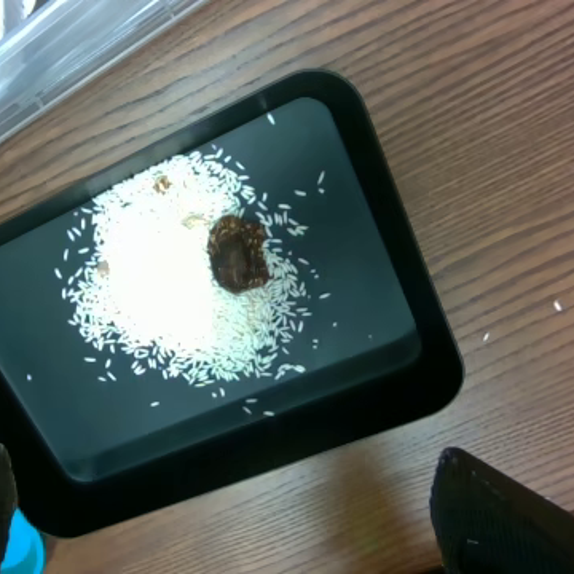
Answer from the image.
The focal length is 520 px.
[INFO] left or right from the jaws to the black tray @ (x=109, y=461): left
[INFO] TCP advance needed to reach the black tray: 194 millimetres
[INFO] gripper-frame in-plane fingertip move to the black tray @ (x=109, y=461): left 76 millimetres; down 181 millimetres
